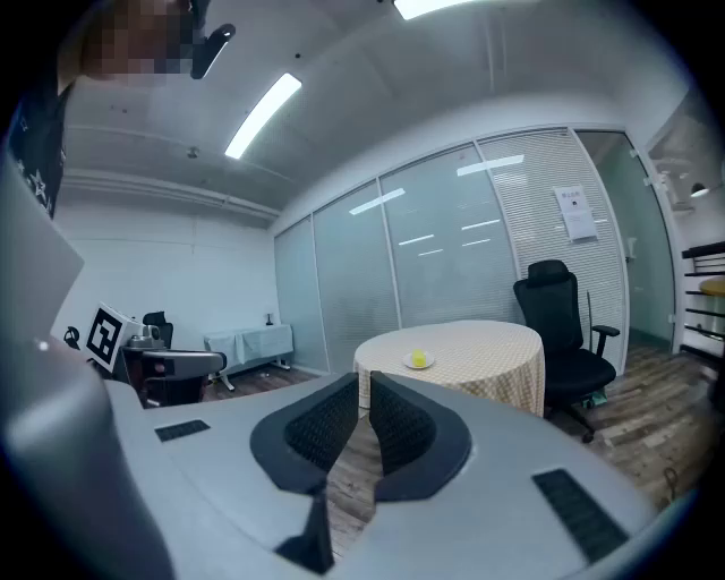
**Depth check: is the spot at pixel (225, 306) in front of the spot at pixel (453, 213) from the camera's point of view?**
no

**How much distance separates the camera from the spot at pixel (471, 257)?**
1.28 m

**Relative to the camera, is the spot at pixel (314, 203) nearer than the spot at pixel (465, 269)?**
no

